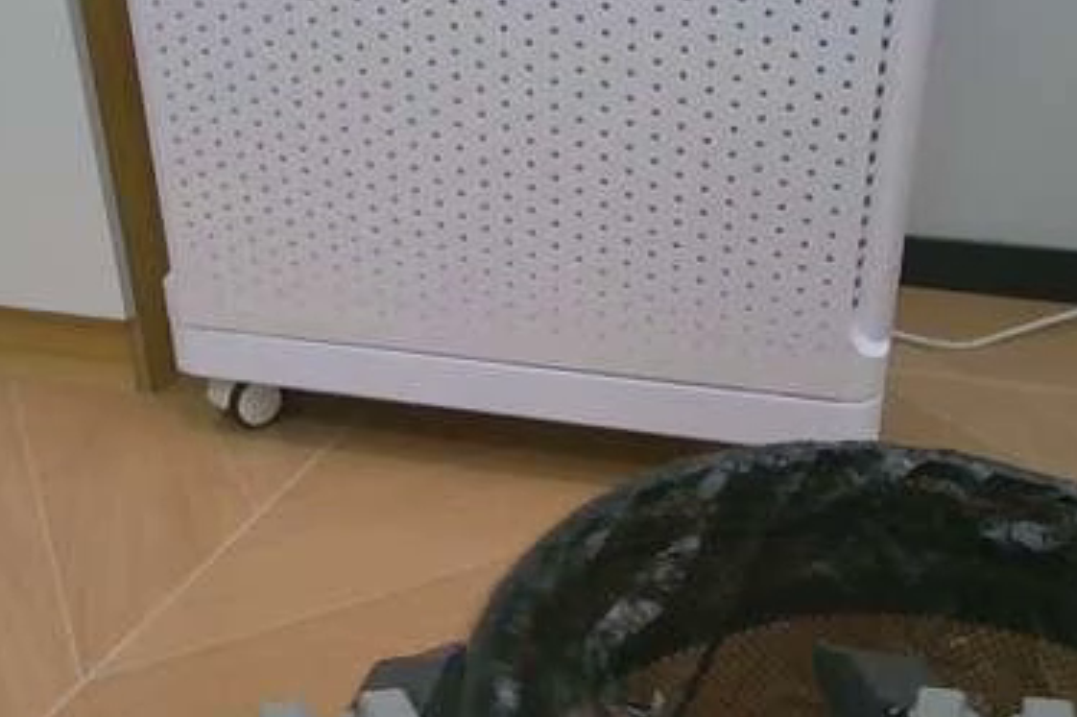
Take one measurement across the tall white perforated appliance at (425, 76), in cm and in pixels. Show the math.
True span ≈ 54.0 cm
Opposite edges: (142, 76), (920, 76)
Span in the image = 920 - 142 = 778 px
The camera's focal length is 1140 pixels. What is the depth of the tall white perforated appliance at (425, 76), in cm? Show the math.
Distance from the camera = focal length · true span / span in the image = 1140 · 54.0 / 778 = 79.1 cm
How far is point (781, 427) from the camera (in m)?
0.809
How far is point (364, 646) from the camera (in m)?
0.709
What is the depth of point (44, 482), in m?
0.883
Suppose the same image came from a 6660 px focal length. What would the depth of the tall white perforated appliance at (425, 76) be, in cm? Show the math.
Distance from the camera = focal length · true span / span in the image = 6660 · 54.0 / 778 = 462.3 cm
